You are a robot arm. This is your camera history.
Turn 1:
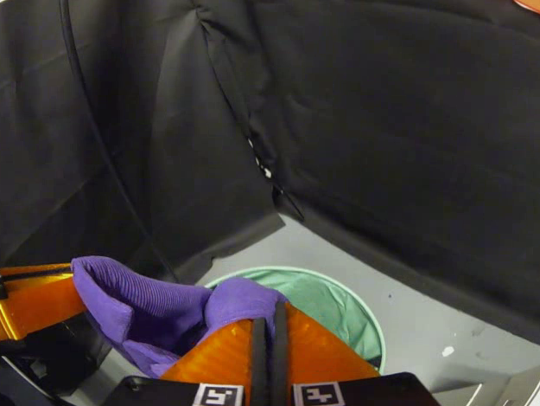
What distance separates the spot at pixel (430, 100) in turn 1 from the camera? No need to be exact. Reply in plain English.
In camera coordinates, the spot at pixel (430, 100) in turn 1 has a depth of 50 centimeters.

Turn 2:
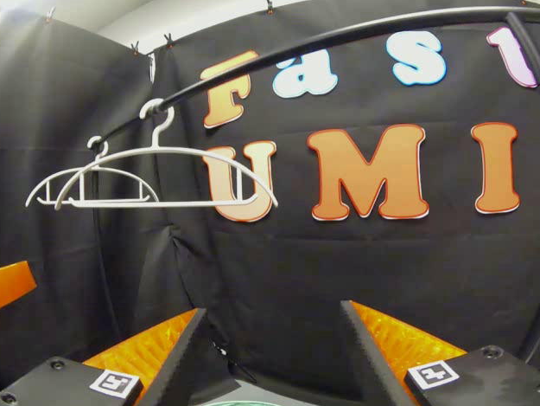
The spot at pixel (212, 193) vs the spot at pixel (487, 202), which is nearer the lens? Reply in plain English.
Weighing the spot at pixel (212, 193) against the spot at pixel (487, 202) for camera distance, the nearer is the spot at pixel (487, 202).

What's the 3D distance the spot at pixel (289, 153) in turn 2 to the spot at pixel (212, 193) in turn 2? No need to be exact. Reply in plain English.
Between the spot at pixel (289, 153) in turn 2 and the spot at pixel (212, 193) in turn 2, the distance is 39 centimeters.

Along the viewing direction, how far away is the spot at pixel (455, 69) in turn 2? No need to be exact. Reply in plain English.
The distance from the camera to the spot at pixel (455, 69) in turn 2 is 67 centimeters.

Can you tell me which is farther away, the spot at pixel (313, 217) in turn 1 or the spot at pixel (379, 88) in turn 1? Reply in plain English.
Comparing the spot at pixel (313, 217) in turn 1 with the spot at pixel (379, 88) in turn 1, the object at greater depth is the spot at pixel (313, 217) in turn 1.

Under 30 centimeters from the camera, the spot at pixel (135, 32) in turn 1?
No

